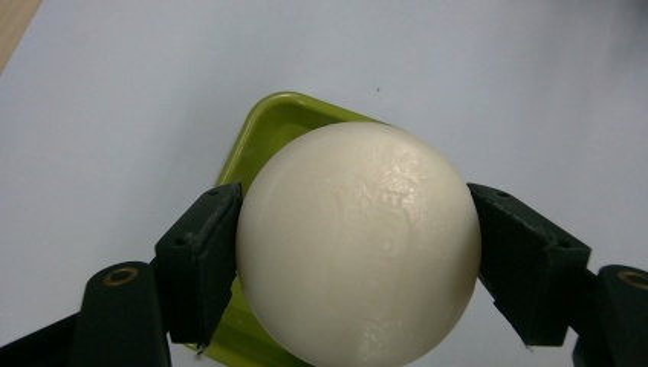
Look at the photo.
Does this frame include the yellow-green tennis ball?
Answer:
no
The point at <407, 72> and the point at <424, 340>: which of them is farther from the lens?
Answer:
the point at <407, 72>
